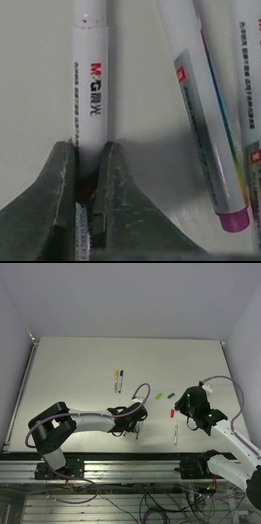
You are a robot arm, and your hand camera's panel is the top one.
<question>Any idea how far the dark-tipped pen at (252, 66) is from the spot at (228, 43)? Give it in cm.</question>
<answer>roughly 1.0 cm</answer>
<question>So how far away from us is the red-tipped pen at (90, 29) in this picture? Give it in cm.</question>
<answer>13.2 cm from the camera.</answer>
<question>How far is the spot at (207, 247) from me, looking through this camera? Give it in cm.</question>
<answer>I'd estimate 16.3 cm.</answer>
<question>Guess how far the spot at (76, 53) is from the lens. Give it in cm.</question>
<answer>Close to 13.5 cm.</answer>
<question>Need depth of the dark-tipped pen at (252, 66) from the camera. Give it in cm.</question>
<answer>The camera is 13.6 cm from the dark-tipped pen at (252, 66).</answer>
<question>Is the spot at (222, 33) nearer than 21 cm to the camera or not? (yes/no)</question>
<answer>Yes</answer>
